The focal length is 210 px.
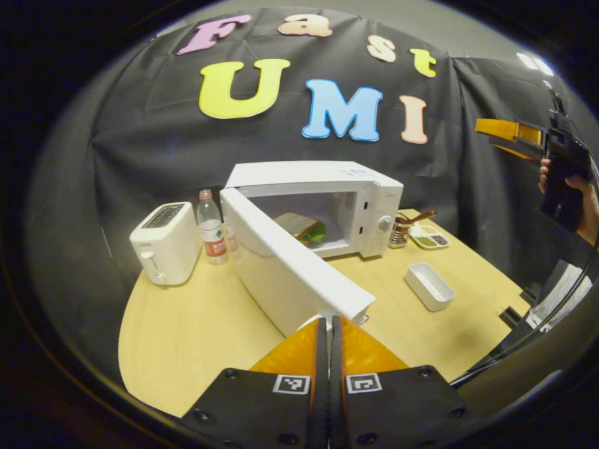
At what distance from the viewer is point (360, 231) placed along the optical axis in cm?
56.2

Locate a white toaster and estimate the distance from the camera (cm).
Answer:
(165,241), 39.6 cm

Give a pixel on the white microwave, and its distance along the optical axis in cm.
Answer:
(326,181), 44.8 cm

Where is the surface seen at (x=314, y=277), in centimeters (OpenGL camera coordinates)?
(1.1, -5.0, -16.1)

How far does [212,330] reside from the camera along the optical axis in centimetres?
34.6

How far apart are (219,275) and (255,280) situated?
256mm

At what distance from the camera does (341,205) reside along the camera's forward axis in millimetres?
599

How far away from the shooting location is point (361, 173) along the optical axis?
1.755 ft

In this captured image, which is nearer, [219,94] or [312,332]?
[312,332]

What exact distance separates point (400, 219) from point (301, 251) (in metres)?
0.539

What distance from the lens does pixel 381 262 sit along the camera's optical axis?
58.1 centimetres

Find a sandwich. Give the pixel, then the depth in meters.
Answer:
(303, 229), 0.594 meters

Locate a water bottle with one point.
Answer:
(210, 219)

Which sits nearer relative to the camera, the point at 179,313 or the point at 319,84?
the point at 179,313

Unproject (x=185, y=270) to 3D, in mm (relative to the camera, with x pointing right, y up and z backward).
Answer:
(-310, -133, -467)

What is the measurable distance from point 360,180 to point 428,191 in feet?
2.349

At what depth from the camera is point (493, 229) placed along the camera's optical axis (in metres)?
0.726

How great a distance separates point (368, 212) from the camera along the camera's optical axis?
1.701ft

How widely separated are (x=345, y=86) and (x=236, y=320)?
3.246ft

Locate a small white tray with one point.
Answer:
[430,287]

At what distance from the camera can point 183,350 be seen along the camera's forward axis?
278mm

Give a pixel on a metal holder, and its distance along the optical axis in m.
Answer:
[399, 234], 0.615 m
